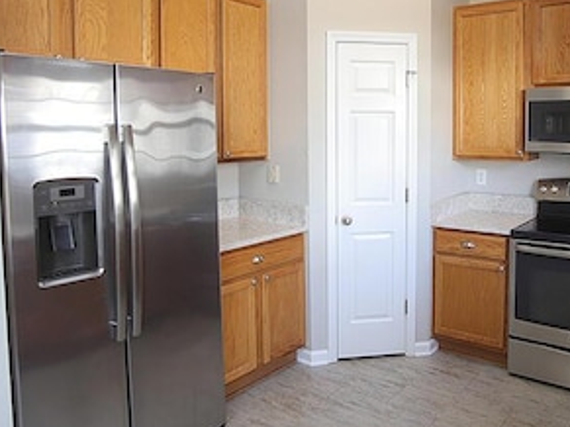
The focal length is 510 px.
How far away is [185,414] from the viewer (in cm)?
248

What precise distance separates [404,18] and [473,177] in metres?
1.30

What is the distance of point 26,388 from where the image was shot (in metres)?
1.96

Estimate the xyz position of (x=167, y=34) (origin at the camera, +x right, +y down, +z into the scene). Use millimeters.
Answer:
(-598, -955, 2700)

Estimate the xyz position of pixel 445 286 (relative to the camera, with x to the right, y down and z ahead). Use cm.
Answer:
(108, 48, 330)

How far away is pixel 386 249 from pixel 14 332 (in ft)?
6.86

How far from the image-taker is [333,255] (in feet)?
10.7

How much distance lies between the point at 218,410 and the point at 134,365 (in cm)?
59

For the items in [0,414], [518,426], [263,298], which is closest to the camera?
[0,414]

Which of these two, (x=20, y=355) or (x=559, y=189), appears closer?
(x=20, y=355)

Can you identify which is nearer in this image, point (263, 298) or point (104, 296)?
point (104, 296)

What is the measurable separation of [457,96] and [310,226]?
1.36m

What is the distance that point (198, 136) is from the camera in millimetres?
2363

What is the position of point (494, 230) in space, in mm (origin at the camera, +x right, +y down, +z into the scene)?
(1331, 100, 3050)

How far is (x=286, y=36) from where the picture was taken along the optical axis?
3.16 m

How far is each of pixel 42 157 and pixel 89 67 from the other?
14.6 inches

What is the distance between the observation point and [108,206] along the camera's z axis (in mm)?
2084

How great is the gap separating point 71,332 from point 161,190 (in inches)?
24.4

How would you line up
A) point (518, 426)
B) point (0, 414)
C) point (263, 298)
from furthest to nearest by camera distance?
point (263, 298), point (518, 426), point (0, 414)

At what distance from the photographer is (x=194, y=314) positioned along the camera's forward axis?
2.46m

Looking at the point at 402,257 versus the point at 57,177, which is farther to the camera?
the point at 402,257

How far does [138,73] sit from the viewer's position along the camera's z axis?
2.11 metres

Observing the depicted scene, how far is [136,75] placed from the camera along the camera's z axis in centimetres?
210
